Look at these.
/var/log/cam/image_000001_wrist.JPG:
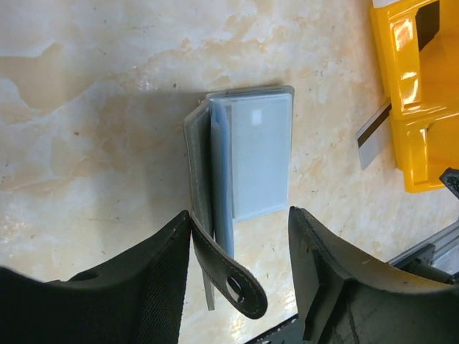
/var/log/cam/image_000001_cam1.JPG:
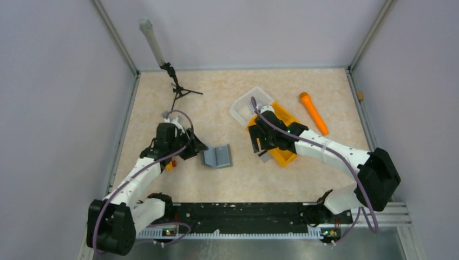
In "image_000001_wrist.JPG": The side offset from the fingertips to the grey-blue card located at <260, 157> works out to 0.5 inches right.
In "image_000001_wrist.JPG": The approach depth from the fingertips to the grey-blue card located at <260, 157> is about 3.2 inches.
